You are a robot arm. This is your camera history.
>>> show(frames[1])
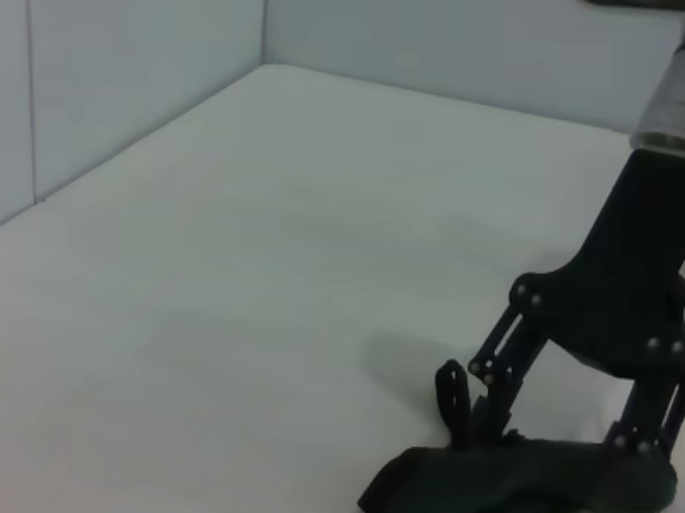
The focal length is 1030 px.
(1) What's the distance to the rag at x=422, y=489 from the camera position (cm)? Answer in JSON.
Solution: {"result_cm": 45.2}
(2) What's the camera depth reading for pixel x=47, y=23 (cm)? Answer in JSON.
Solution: {"result_cm": 66.7}
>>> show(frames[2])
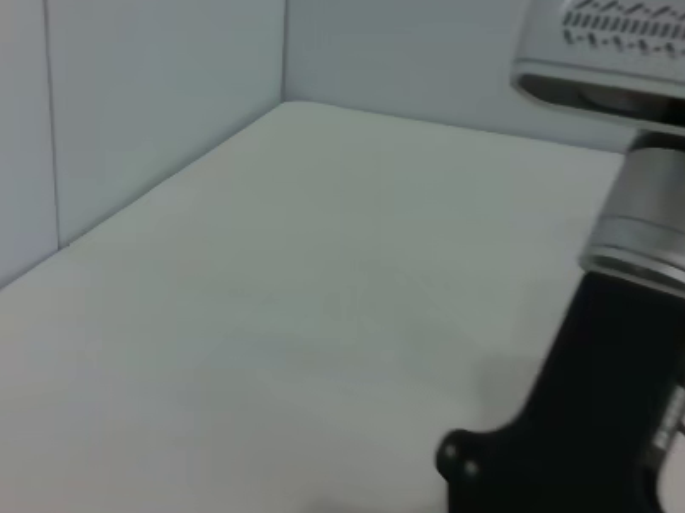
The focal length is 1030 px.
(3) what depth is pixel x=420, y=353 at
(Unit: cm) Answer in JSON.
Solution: {"result_cm": 62.7}
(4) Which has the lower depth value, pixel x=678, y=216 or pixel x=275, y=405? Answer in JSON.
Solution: {"result": "pixel x=678, y=216"}
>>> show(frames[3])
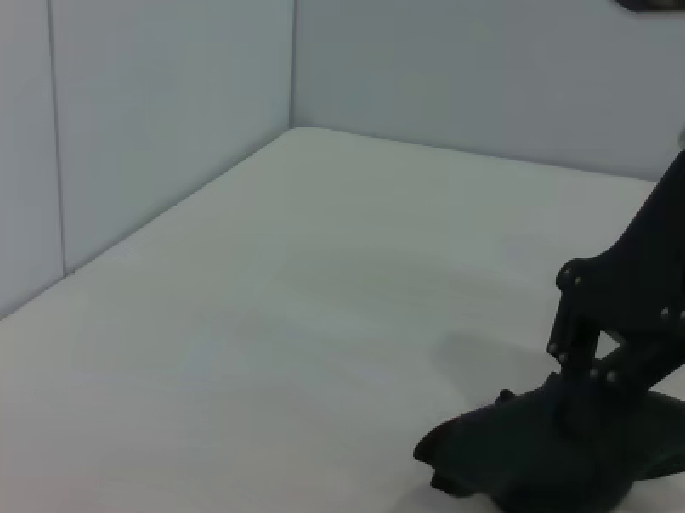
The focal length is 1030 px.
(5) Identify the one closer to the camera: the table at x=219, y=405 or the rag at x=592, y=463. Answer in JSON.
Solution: {"result": "rag"}
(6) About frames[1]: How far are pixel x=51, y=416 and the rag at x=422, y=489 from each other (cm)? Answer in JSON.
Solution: {"result_cm": 19.0}
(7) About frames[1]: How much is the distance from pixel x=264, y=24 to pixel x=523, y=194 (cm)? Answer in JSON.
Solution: {"result_cm": 34.6}
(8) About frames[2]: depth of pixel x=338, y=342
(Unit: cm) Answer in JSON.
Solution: {"result_cm": 63.2}
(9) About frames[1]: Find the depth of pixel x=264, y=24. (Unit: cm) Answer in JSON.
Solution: {"result_cm": 101.9}
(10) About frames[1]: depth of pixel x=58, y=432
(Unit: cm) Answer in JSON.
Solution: {"result_cm": 50.2}
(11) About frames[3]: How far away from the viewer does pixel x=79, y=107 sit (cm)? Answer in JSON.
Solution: {"result_cm": 67.9}
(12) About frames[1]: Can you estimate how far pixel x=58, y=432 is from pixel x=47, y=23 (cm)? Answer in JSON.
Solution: {"result_cm": 29.6}
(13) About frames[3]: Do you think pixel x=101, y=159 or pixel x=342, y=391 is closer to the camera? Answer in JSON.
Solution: {"result": "pixel x=342, y=391"}
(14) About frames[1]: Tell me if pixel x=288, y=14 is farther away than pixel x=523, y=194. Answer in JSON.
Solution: {"result": true}
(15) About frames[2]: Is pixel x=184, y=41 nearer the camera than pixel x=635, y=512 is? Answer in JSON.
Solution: {"result": false}
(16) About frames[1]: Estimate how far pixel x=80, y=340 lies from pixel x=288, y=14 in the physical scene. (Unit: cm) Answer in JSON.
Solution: {"result_cm": 53.0}
